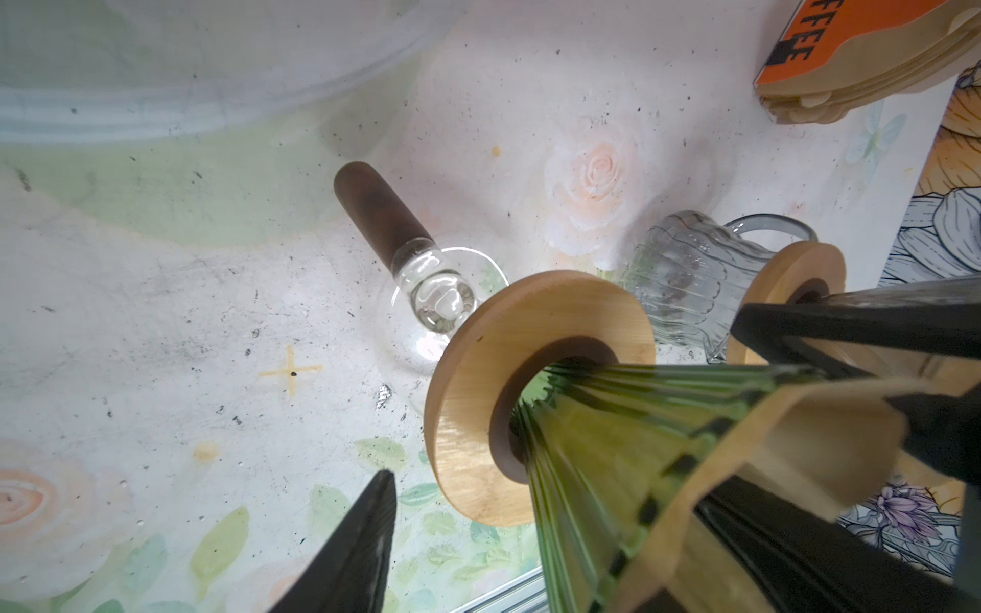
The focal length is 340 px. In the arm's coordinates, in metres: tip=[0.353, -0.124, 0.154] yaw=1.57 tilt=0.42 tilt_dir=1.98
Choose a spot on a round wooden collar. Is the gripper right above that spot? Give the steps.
Round wooden collar: pixel (563, 313)
Going straight down, the gripper lands at: (449, 439)
Error right in the image ≈ 0.042 m
Error up in the image ≈ 0.035 m
Image right, in the arm's axes = (cos(yaw), sin(yaw)) = (cos(1.57), sin(1.57)) = (0.001, 1.000)
Image up, in the arm's axes = (-sin(yaw), cos(yaw)) = (-1.000, 0.001)
Move = error right × image right + error up × image up = 0.042 × (0.001, 1.000) + 0.035 × (-1.000, 0.001) = (-0.035, 0.042) m
Target = tip + move = (0.353, -0.124) + (-0.035, 0.042) = (0.318, -0.082) m
Distance to move = √((-0.035)² + 0.042²) = 0.055 m
Lined up (within 0.02 m)? 0.055 ≥ 0.02, so no
